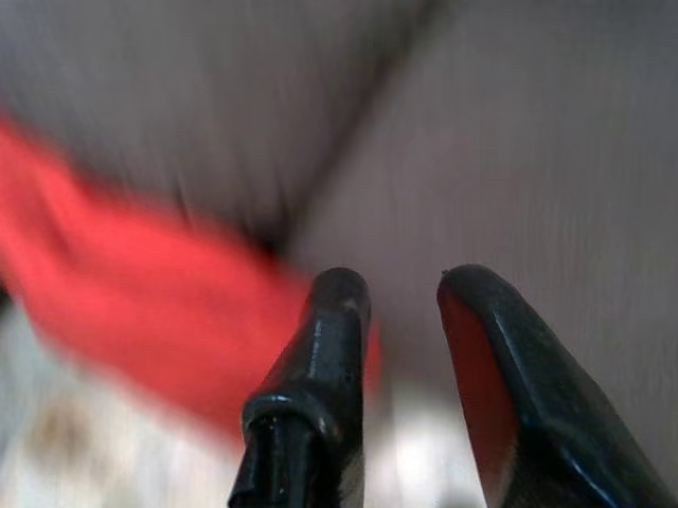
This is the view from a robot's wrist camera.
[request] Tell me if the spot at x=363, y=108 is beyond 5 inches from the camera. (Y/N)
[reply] Y
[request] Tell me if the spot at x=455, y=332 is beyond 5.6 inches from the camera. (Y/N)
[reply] N
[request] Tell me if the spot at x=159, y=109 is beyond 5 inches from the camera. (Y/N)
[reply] Y
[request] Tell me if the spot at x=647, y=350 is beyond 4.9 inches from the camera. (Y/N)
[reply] Y
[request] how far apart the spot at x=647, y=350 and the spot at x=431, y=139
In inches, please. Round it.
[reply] 6 inches
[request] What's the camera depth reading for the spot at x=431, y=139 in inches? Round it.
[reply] 10 inches
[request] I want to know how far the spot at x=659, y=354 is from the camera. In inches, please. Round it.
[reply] 8 inches
